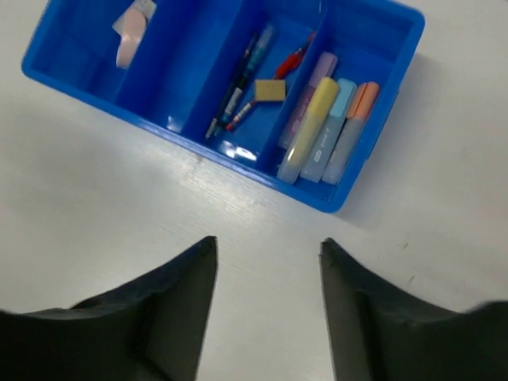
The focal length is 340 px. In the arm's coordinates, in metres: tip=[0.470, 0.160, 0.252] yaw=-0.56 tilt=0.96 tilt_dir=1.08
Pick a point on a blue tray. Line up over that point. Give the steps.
Blue tray: pixel (169, 93)
Spot straight below the gripper: (298, 237)
Error right in the image ≈ -0.153 m
Error up in the image ≈ 0.170 m
Image right, in the arm's axes = (cos(yaw), sin(yaw)) = (cos(-0.56), sin(-0.56)) = (0.847, -0.531)
Image up, in the arm's axes = (-sin(yaw), cos(yaw)) = (0.531, 0.847)
Move = error right × image right + error up × image up = -0.153 × (0.847, -0.531) + 0.170 × (0.531, 0.847) = (-0.039, 0.225) m
Goal = tip + move = (0.470, 0.160) + (-0.039, 0.225) = (0.431, 0.385) m
Distance to move = √((-0.039)² + 0.225²) = 0.228 m
Lined up before moving (within 0.02 m)? 0.228 ≥ 0.02, so no
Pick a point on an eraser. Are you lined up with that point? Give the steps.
Eraser: pixel (268, 90)
Spot straight below the gripper: (298, 237)
Error right in the image ≈ -0.029 m
Error up in the image ≈ 0.160 m
Image right, in the arm's axes = (cos(yaw), sin(yaw)) = (cos(-0.56), sin(-0.56)) = (0.847, -0.531)
Image up, in the arm's axes = (-sin(yaw), cos(yaw)) = (0.531, 0.847)
Move = error right × image right + error up × image up = -0.029 × (0.847, -0.531) + 0.160 × (0.531, 0.847) = (0.060, 0.151) m
Goal = tip + move = (0.470, 0.160) + (0.060, 0.151) = (0.530, 0.311) m
Distance to move = √(0.060² + 0.151²) = 0.162 m
Lined up (within 0.02 m)? 0.162 ≥ 0.02, so no
